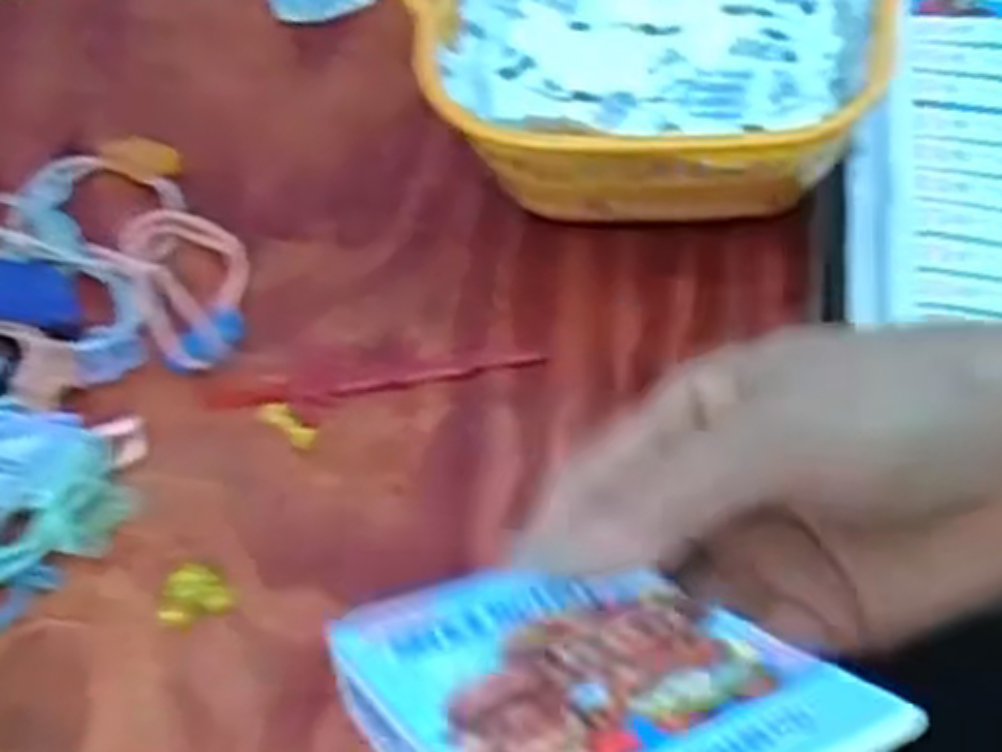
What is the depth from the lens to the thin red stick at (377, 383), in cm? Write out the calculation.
Edges: (209, 400), (542, 366)
Actual size across the line of sight ≈ 9.9 cm
Size in pixels = √((542 - 209)² + (400 - 366)²) = 335 px
Focal length ≈ 1420 px
Distance from the camera = focal length · actual size / size in pixels = 1420 · 9.9 / 335 = 42.0 cm
